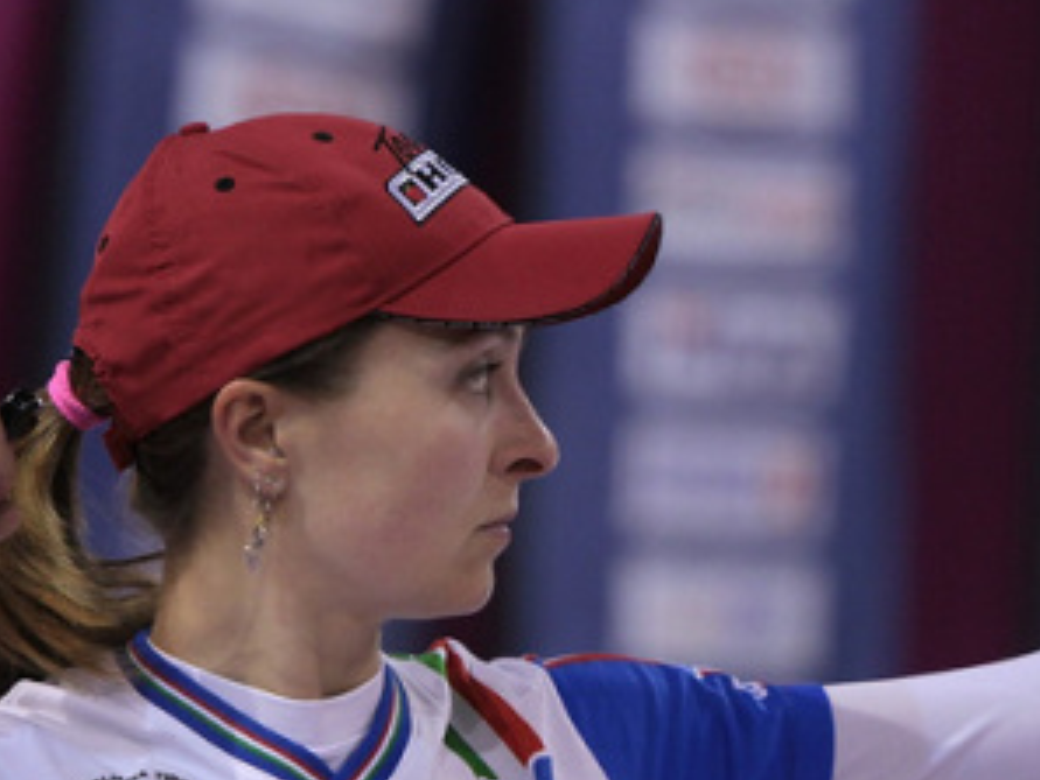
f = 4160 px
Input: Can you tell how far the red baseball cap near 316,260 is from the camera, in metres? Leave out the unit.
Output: 1.88
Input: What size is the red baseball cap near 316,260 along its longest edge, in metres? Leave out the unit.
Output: 0.26
